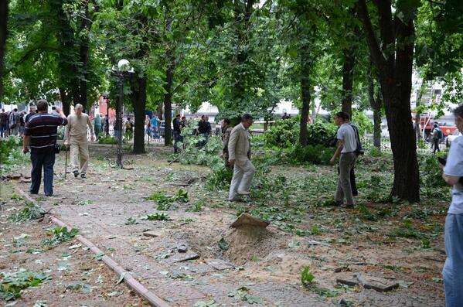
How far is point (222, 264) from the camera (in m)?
6.715
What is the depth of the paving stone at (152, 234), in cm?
812.1
